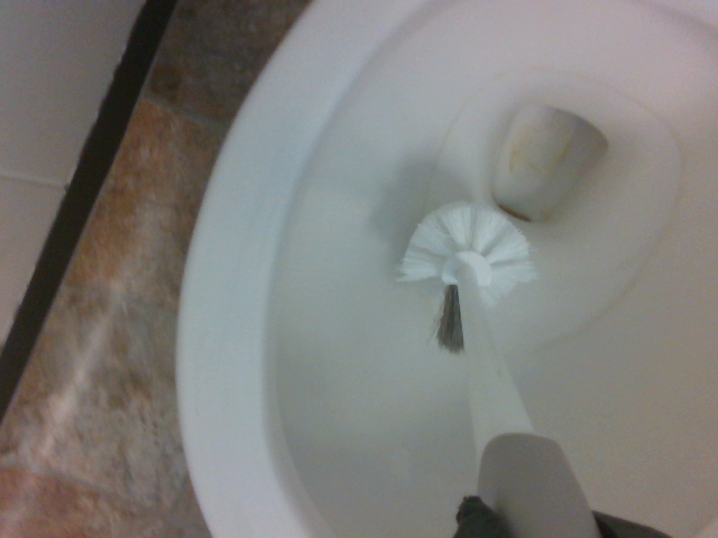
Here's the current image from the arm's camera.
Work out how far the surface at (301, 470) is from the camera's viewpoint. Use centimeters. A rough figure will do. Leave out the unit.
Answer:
36
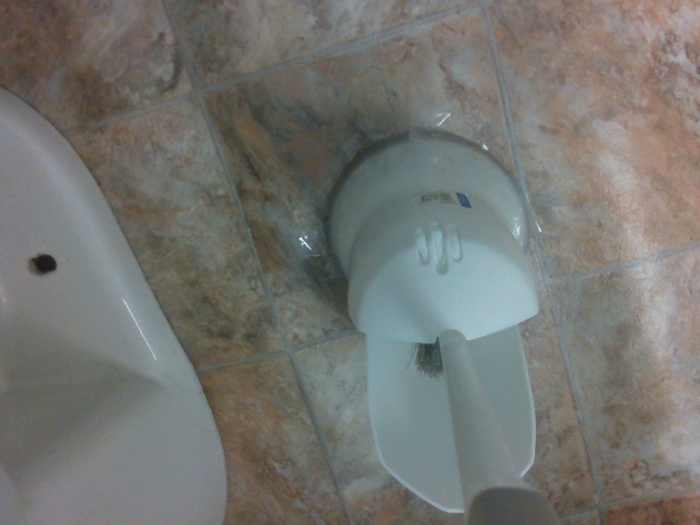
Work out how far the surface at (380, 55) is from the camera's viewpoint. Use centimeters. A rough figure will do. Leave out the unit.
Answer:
44
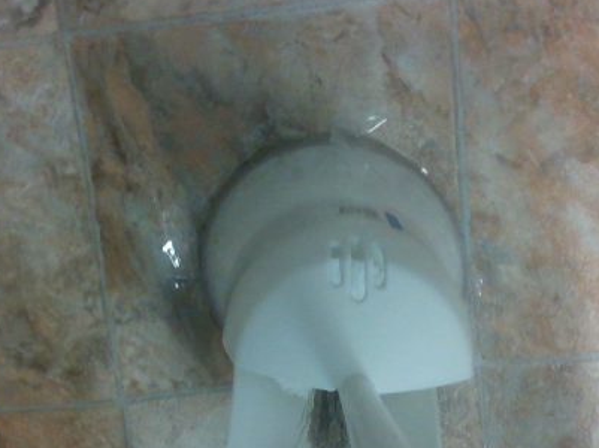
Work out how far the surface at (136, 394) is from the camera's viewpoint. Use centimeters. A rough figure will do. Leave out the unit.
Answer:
50
